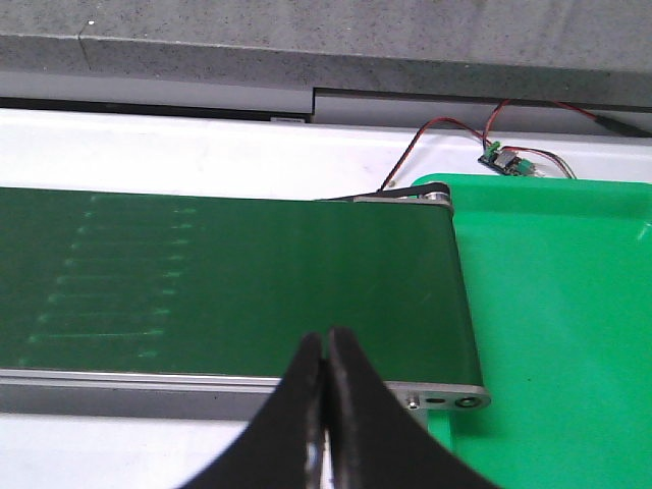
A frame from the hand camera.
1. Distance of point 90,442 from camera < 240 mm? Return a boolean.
false
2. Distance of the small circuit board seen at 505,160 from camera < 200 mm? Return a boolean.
false
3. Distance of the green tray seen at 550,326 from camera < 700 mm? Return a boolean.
true
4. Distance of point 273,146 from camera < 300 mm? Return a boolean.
false
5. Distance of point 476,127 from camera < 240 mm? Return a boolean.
false
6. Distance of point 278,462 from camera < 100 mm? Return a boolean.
true
